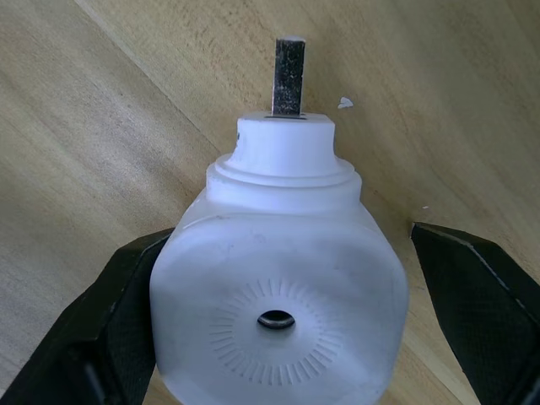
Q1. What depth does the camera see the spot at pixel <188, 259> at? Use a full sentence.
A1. The spot at pixel <188, 259> appears at a camera distance of 0.067 m.

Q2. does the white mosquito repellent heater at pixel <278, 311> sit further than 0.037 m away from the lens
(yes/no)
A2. Yes.

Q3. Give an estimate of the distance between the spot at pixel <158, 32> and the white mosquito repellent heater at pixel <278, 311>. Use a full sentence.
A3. In the real scene, the spot at pixel <158, 32> and the white mosquito repellent heater at pixel <278, 311> are separated by 0.080 m, point to point.

